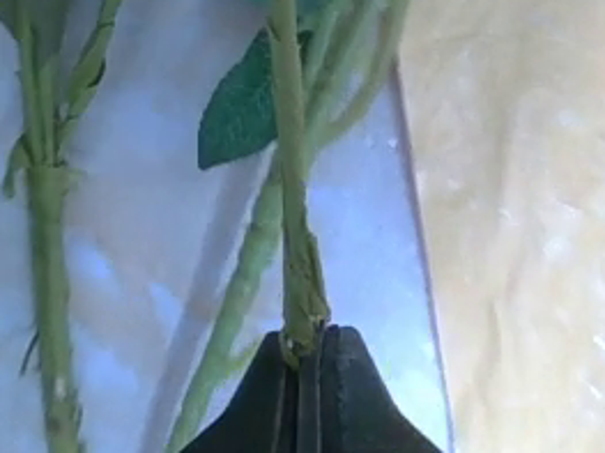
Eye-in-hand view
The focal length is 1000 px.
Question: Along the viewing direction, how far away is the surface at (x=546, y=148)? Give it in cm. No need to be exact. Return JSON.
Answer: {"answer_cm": 19}

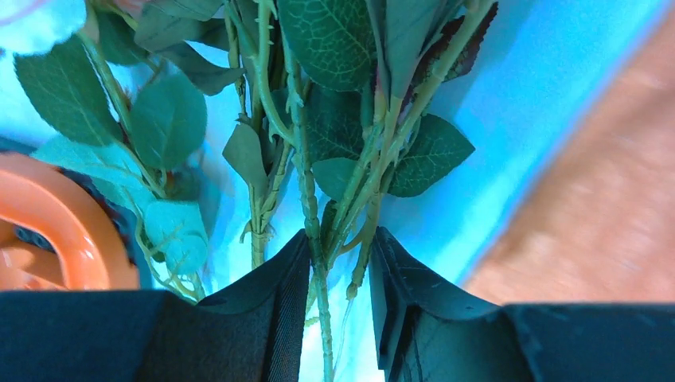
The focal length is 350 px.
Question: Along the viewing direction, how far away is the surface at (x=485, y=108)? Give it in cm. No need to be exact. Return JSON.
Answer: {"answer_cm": 12}

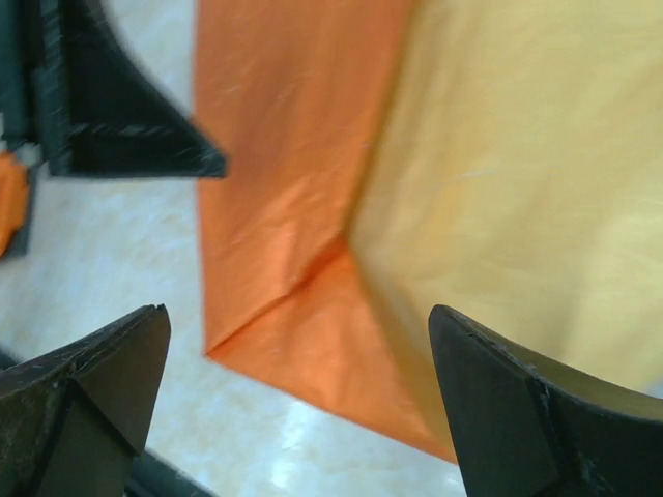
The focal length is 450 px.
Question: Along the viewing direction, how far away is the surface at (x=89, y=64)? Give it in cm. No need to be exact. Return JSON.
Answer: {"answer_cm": 19}

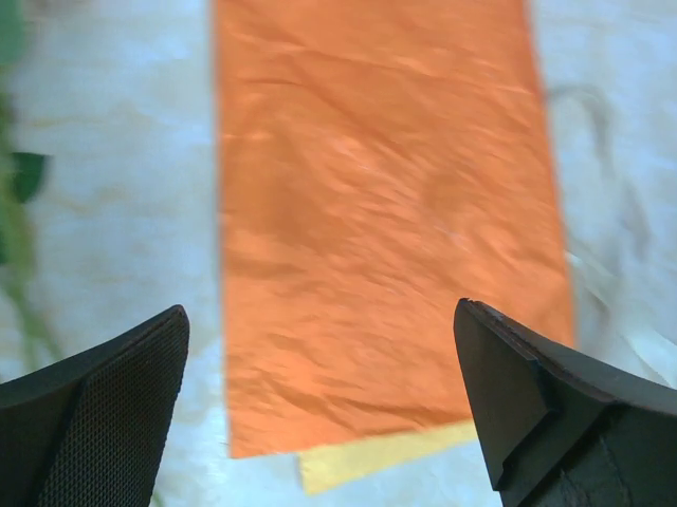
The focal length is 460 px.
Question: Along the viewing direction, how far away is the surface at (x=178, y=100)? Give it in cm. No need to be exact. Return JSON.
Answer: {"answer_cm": 32}

